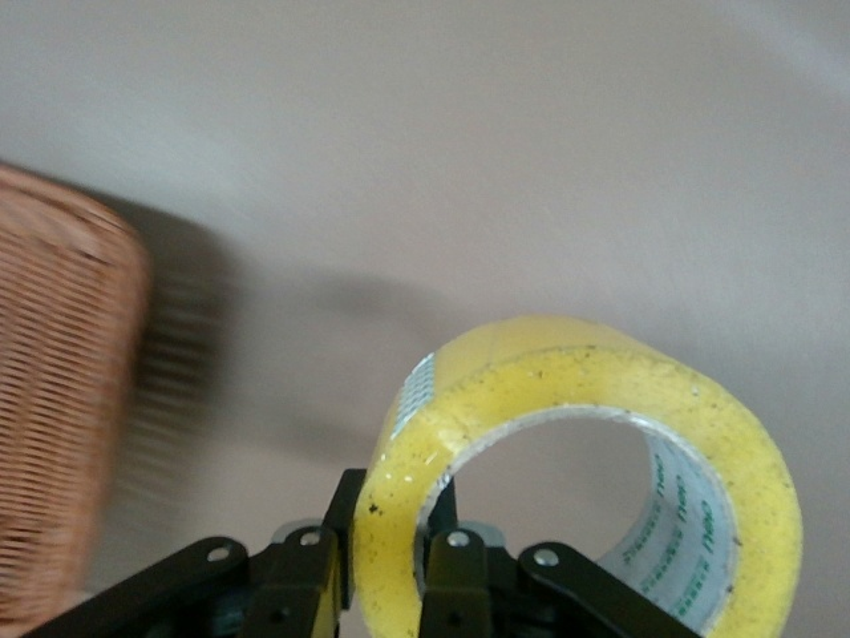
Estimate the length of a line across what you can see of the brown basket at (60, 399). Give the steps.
True span ≈ 20.5 cm
Opposite edges: (75, 190), (75, 596)
Span in pixels = 596 − 190 = 406 px
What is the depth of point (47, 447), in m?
0.302
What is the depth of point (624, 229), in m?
0.293
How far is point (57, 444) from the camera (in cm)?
30.2
